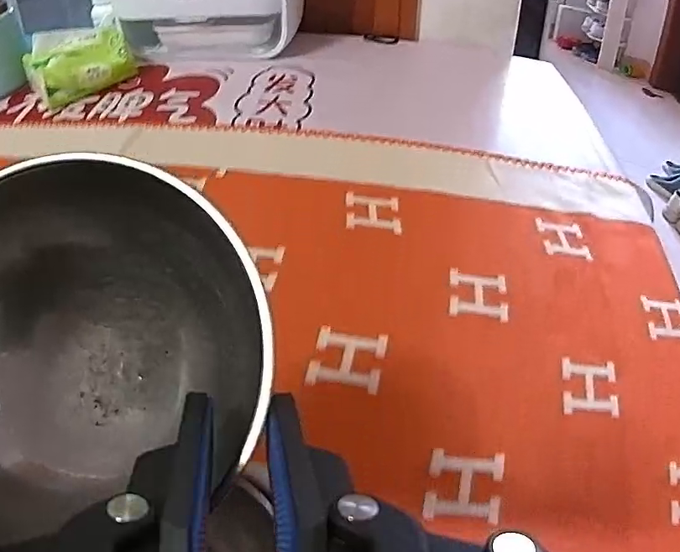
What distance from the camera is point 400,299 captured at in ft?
1.190

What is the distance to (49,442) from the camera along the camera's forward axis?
0.136 m

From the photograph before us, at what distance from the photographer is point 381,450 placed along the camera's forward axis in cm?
28.1

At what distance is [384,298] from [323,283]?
0.147ft

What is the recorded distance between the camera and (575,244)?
0.416 meters

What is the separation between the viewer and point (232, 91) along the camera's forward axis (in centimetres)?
57.5

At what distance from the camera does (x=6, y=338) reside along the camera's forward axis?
13.9cm

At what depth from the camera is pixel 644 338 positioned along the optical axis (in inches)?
13.69

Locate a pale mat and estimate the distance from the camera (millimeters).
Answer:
(150, 100), 561 millimeters

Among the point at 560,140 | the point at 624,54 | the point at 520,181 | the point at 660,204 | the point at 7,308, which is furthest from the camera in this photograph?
the point at 624,54

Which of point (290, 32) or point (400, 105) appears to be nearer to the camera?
point (400, 105)

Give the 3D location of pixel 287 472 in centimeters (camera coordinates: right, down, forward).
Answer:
(-0.9, 3.6, 8.9)

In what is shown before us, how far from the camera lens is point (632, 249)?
0.417 m

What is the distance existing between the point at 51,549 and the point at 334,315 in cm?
29.4

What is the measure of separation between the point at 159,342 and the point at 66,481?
0.053 m

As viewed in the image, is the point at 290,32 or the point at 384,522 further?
the point at 290,32

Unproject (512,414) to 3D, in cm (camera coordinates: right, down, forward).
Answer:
(11.1, 8.4, 30.2)

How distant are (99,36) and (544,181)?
565mm
